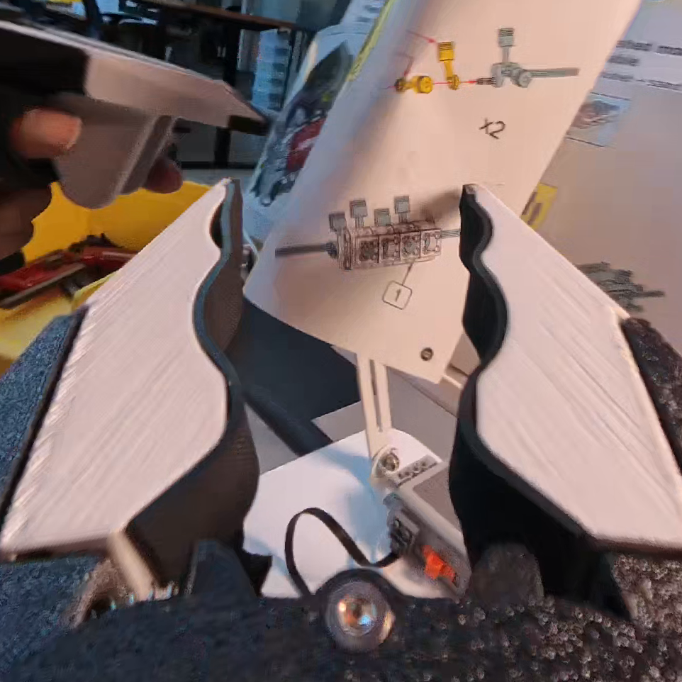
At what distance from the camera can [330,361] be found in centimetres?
54.4

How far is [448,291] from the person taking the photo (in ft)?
0.49

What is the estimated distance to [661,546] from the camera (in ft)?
0.21

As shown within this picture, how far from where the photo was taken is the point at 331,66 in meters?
0.31

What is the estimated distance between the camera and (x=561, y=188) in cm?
21.1

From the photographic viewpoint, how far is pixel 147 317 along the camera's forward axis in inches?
3.68

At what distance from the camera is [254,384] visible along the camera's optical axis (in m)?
0.49

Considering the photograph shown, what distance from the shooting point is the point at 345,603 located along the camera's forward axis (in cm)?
5.8

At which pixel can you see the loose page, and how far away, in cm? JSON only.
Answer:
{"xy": [457, 129], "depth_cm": 13.7}

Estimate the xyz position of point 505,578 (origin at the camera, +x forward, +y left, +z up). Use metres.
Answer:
(0.062, -0.017, -0.023)
